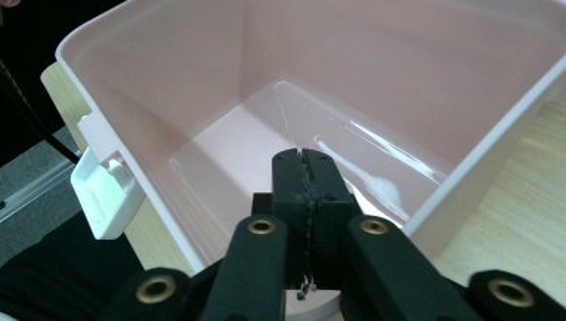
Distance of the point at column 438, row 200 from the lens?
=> Looks like 7.0 centimeters.
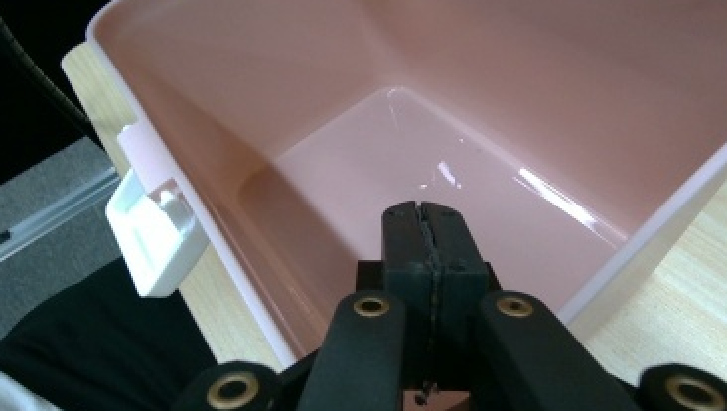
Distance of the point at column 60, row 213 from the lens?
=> Looks like 120.7 centimeters.
